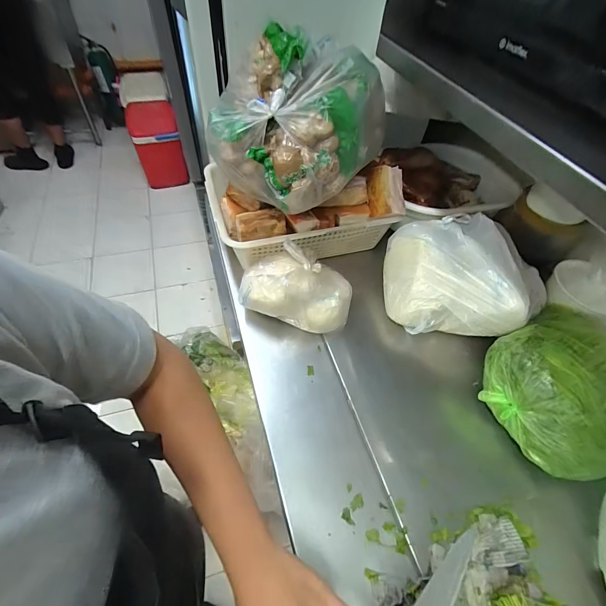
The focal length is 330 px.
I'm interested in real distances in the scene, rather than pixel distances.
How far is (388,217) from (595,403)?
17.21 inches

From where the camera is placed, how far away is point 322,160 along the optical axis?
0.500m

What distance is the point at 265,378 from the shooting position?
571 mm

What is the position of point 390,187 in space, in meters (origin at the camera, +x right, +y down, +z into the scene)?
(0.171, -0.226, 0.652)

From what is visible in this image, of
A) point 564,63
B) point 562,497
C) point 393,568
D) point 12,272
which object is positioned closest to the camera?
point 12,272

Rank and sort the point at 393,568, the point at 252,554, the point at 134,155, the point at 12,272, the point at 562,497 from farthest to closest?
1. the point at 134,155
2. the point at 562,497
3. the point at 393,568
4. the point at 252,554
5. the point at 12,272

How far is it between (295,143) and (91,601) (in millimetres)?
513

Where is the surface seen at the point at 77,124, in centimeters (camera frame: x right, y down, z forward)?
(-144.5, -113.9, 209.2)

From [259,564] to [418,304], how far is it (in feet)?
1.504

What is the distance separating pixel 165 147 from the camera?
1.837 metres

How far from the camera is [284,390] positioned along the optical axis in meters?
0.562

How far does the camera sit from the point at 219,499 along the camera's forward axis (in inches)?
12.72

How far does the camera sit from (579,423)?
46.1 cm

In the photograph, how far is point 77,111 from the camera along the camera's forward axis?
206.8cm

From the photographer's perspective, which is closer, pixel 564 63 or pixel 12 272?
pixel 12 272

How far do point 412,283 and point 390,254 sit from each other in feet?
0.291

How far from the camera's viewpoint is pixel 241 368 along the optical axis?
1331 millimetres

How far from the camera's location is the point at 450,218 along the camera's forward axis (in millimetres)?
654

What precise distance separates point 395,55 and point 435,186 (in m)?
0.340

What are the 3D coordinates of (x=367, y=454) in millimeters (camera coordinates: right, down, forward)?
(97, 228, 502)

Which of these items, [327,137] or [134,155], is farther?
[134,155]

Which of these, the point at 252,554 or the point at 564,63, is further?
the point at 564,63

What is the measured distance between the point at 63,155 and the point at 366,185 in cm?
232.3
